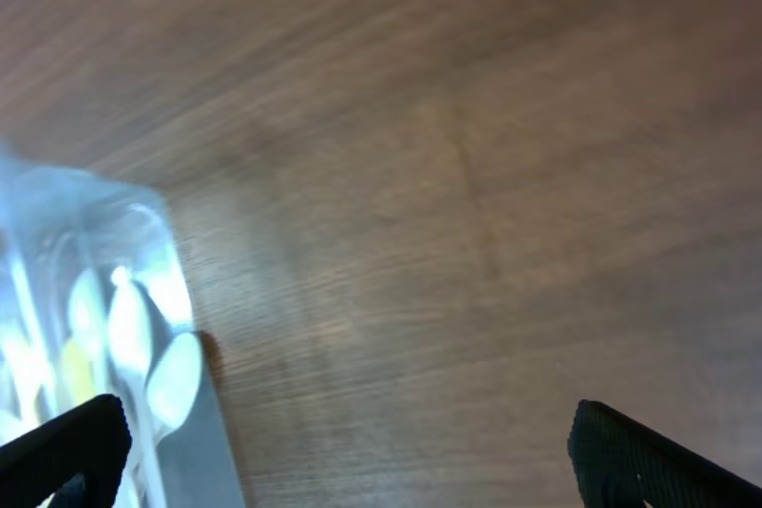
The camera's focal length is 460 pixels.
what sideways move puts the gripper in line with the white spoon at <175, 378>? Reply in plain English.
Just about 102 millimeters left.
How far forward of the tool tip is the white spoon at <175, 378>, along the tool axis? Reply in plain English.
Something like 140 millimeters.
